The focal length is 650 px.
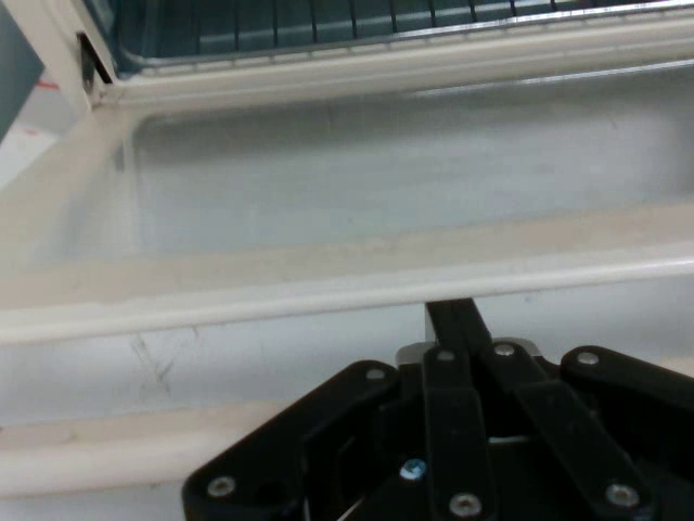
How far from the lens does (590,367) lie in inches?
5.50

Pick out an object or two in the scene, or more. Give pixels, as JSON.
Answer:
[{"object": "handle", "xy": [272, 294]}]

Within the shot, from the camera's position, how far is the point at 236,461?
0.112 meters
